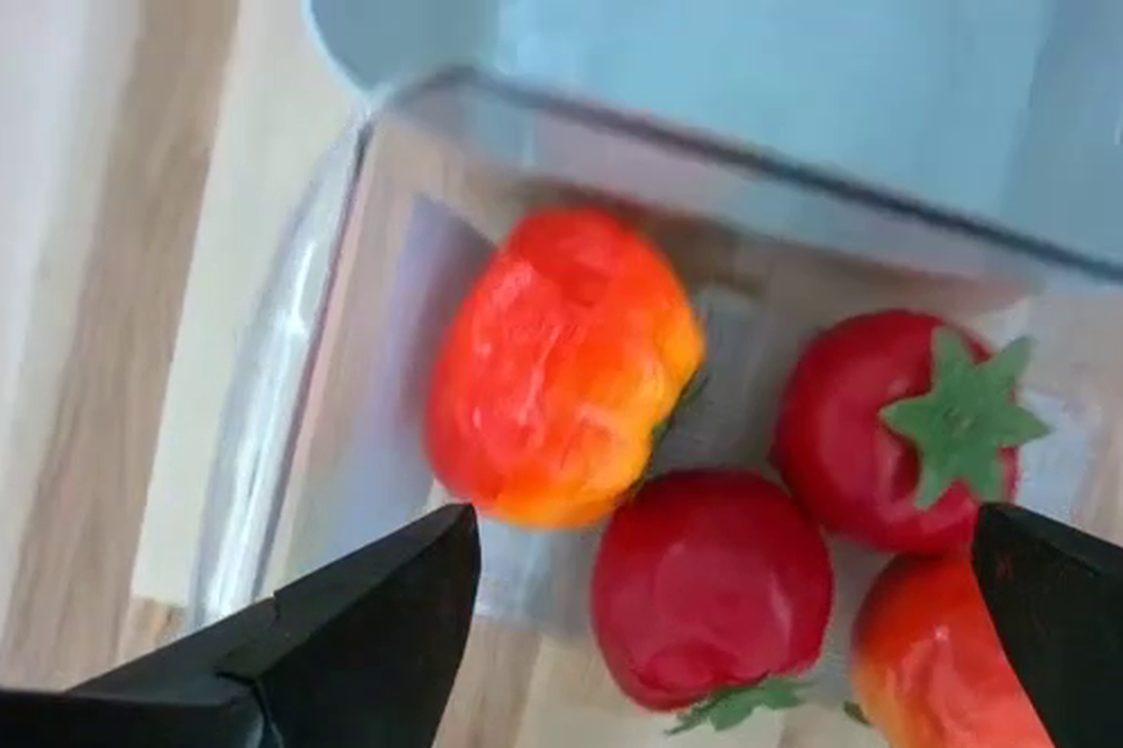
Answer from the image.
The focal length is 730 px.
To put the red tomato near (710, 568) on the opposite side of the green calyx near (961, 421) in the camera's view, should it be moved left or right?
right
To pan the camera from the green calyx toward the red tomato near (710, 568), which way should it turn, right or left?
left
If objects were handed over in order from the top of the image to the bottom, which of the red tomato near (710, 568) or the green calyx would be handed over last?
the red tomato
